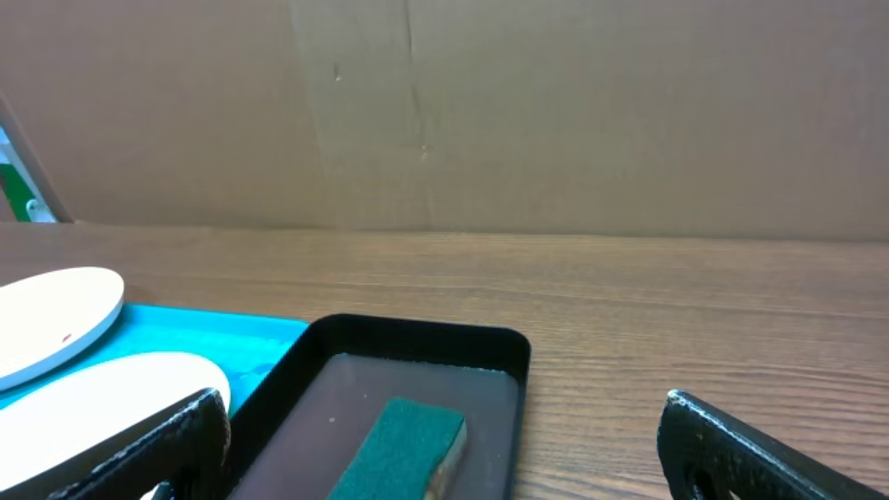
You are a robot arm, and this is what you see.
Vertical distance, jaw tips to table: 18.8 cm
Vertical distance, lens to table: 26.0 cm
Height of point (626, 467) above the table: 0.0 cm
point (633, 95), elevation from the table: 18.0 cm
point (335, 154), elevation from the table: 11.6 cm
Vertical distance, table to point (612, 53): 22.5 cm
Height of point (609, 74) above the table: 20.4 cm
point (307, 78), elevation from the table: 21.9 cm
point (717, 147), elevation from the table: 11.7 cm
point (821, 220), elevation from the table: 2.7 cm
